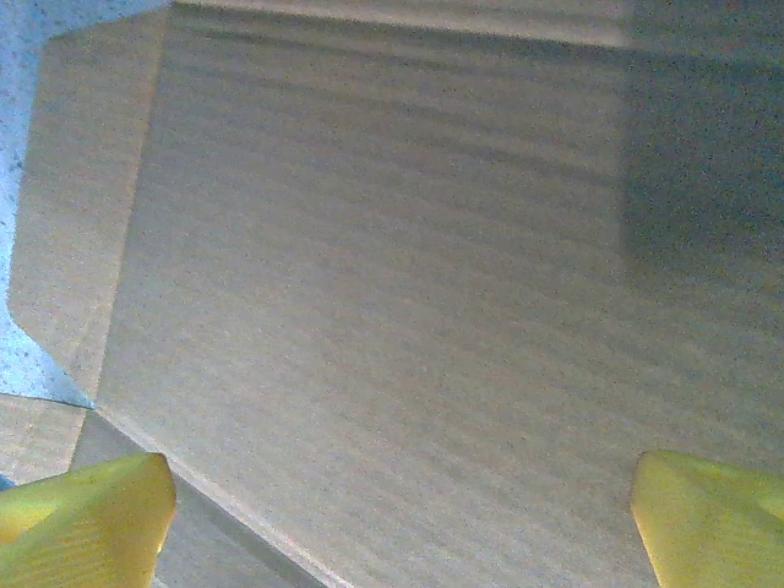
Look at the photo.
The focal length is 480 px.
Give the fingertip-relative position of the cardboard at (412,321), gripper frame. Round it. Say it as you would aloud. Answer: Right zero centimetres, up one centimetre, forward five centimetres.
